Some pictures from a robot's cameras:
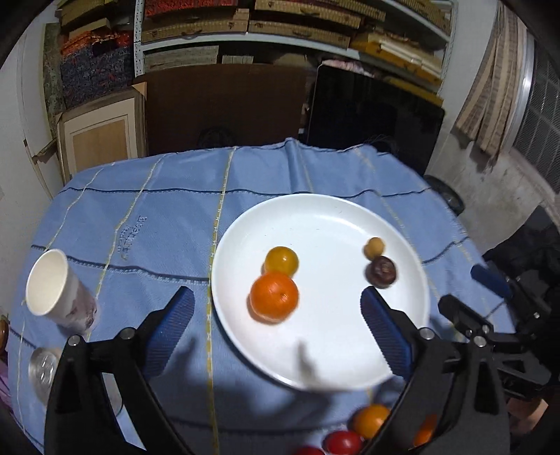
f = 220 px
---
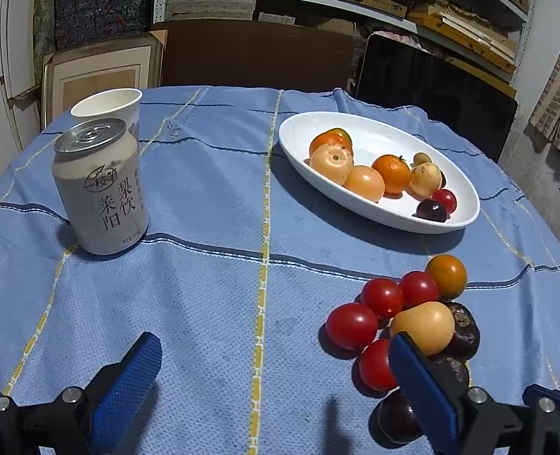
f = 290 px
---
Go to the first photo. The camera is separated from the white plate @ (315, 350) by 0.189 m.
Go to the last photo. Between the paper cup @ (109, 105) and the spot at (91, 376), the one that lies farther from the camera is the paper cup @ (109, 105).
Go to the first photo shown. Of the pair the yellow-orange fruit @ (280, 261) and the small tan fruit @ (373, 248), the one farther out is the small tan fruit.
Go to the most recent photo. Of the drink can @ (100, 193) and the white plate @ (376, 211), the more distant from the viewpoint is the white plate.
